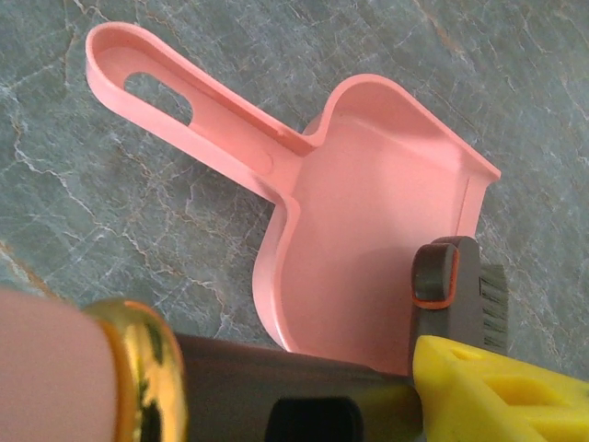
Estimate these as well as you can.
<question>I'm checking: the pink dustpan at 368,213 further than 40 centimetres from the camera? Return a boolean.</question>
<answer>False</answer>
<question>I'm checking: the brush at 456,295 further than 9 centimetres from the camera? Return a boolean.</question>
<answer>True</answer>
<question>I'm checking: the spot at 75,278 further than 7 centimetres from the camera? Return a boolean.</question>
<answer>True</answer>
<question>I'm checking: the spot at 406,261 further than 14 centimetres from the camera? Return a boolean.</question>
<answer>True</answer>
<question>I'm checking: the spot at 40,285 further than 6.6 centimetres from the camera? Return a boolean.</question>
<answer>True</answer>
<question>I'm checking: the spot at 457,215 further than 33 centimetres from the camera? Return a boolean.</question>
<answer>False</answer>
